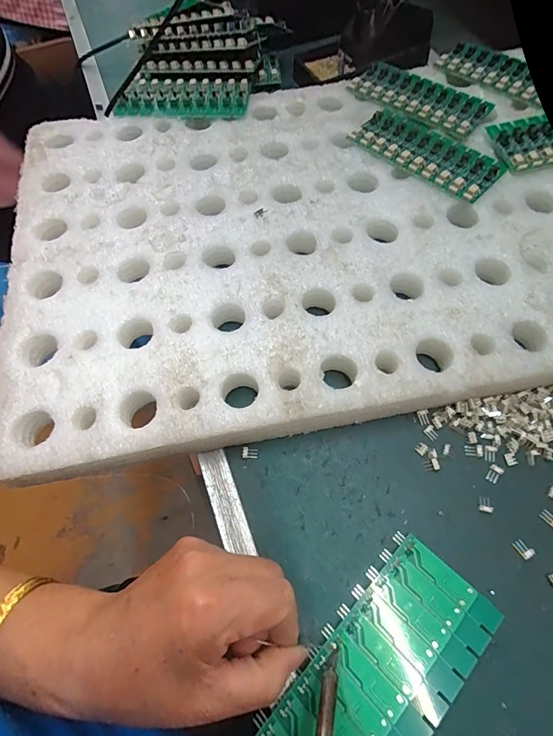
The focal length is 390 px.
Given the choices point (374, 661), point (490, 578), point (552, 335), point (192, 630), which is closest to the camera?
point (192, 630)

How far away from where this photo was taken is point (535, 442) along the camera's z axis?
26.9 centimetres

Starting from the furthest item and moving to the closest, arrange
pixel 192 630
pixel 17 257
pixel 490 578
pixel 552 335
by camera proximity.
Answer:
1. pixel 17 257
2. pixel 552 335
3. pixel 490 578
4. pixel 192 630

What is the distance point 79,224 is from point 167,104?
0.585ft

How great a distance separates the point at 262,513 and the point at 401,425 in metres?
0.118

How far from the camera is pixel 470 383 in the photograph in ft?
0.859

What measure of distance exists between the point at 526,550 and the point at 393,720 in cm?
12.6

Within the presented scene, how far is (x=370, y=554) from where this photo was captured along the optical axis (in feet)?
0.812

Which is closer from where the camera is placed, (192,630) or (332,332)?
(192,630)

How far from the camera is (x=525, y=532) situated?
0.249 metres

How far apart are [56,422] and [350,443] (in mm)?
203

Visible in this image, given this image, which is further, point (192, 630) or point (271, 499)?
point (271, 499)

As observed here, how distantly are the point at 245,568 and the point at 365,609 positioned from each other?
84 millimetres

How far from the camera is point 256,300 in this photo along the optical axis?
297mm

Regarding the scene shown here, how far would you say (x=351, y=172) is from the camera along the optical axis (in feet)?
1.177

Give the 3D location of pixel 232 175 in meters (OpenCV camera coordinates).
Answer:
(-0.041, -0.180, 0.360)

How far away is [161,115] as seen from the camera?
1.334 ft

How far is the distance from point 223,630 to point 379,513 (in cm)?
12.7

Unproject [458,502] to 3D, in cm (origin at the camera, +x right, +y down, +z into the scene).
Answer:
(12.2, 9.1, 25.9)

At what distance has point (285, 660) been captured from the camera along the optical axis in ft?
0.655

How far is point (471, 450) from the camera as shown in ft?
0.893

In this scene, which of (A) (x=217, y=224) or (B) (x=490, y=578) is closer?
(B) (x=490, y=578)

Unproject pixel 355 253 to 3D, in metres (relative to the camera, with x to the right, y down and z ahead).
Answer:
(0.064, -0.094, 0.315)
